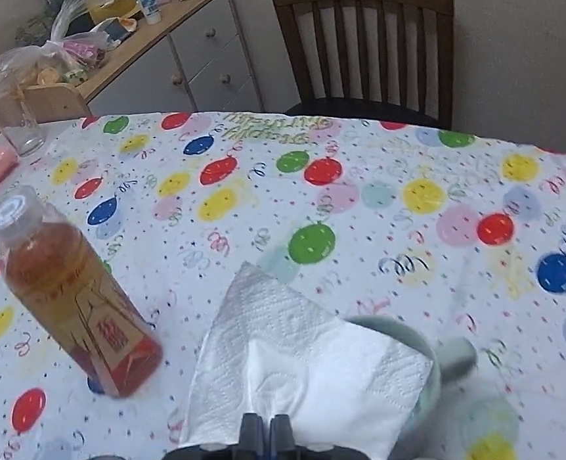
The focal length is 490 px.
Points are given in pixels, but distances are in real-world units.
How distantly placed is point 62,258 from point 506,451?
12.20 inches

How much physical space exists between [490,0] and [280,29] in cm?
52.5

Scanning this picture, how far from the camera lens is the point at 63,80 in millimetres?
803

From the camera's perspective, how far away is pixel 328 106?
3.937 ft

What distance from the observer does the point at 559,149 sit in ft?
3.632

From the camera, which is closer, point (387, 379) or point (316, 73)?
point (387, 379)

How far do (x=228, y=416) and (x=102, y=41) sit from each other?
0.900 meters

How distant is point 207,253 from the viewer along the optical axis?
1.503ft

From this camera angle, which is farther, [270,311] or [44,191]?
[44,191]

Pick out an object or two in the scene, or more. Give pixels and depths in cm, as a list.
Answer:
- white napkin [304,363]: 16.2 cm

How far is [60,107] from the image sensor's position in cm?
76.9

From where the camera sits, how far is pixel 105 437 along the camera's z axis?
335 mm

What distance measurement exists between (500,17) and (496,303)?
868mm

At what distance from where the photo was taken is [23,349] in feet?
1.384

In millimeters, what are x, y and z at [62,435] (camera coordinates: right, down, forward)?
(-181, 162, 344)

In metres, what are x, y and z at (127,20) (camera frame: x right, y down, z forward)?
(-0.328, -0.465, 0.958)

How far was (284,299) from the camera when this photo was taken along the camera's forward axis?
171mm

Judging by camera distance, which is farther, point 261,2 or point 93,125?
point 261,2
